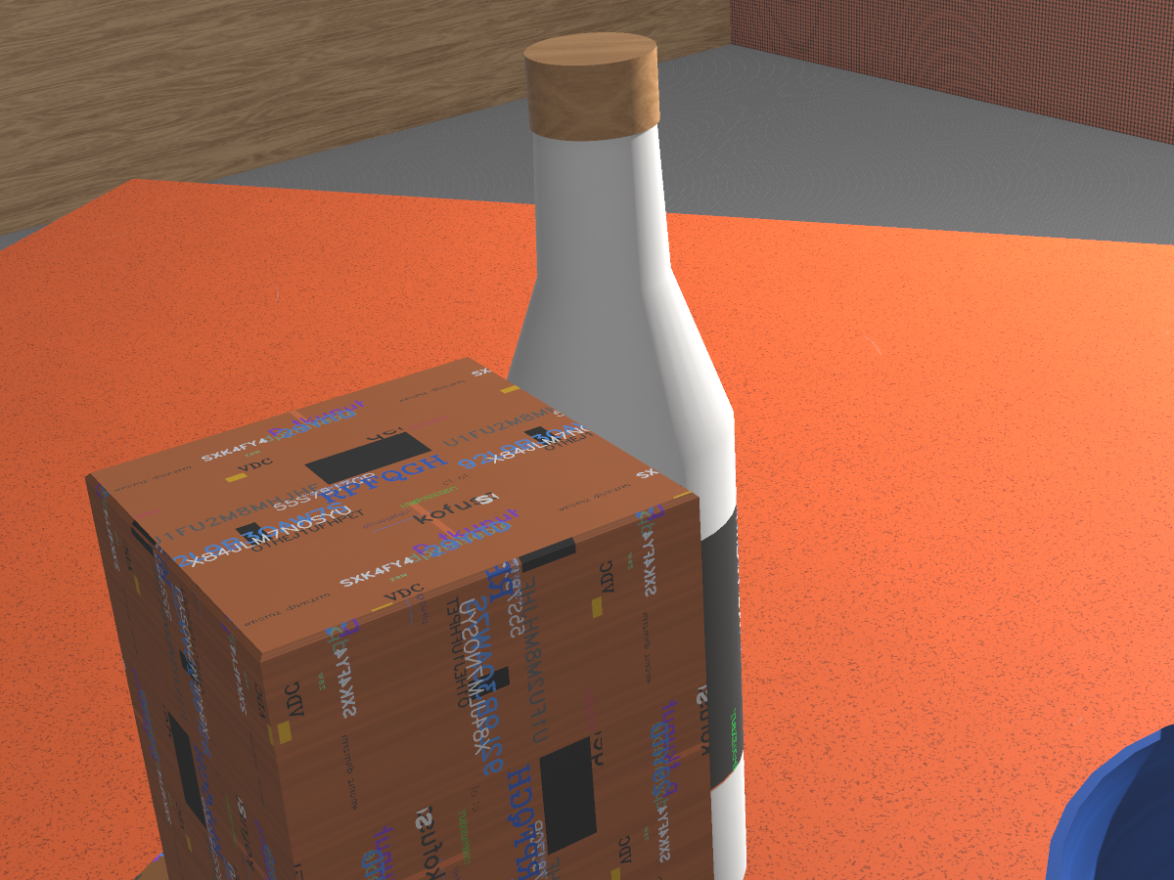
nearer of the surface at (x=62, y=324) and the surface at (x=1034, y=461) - The surface at (x=1034, y=461).
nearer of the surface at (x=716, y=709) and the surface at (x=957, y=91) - The surface at (x=716, y=709).
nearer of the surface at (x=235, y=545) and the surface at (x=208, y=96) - The surface at (x=235, y=545).
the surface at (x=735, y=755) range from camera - 47 cm.
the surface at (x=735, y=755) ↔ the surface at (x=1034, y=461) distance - 28 cm.
